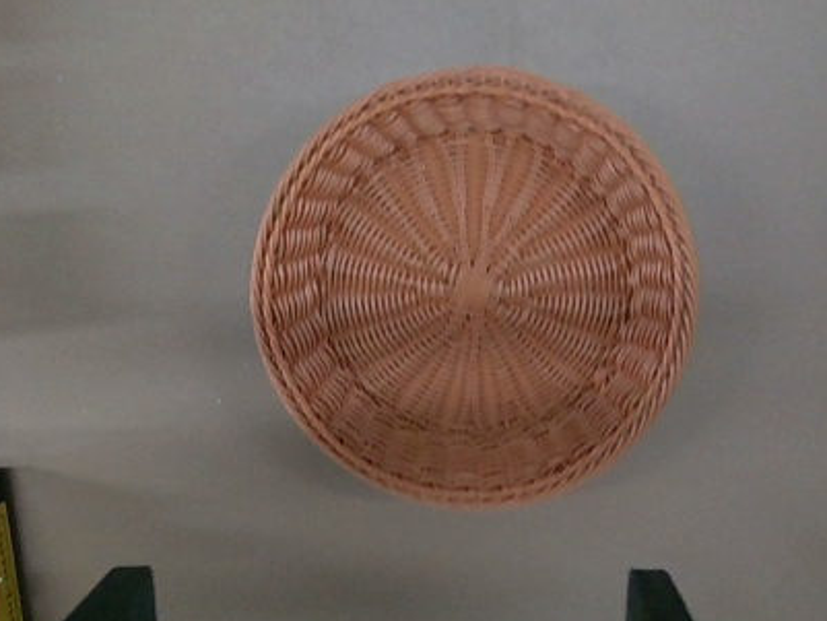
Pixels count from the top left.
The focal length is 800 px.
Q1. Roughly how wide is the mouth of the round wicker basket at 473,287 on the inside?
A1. 273 mm

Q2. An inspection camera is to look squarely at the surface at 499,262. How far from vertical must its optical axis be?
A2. 1°

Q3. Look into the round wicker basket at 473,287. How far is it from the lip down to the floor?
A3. 49 mm

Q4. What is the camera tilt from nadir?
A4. 12°

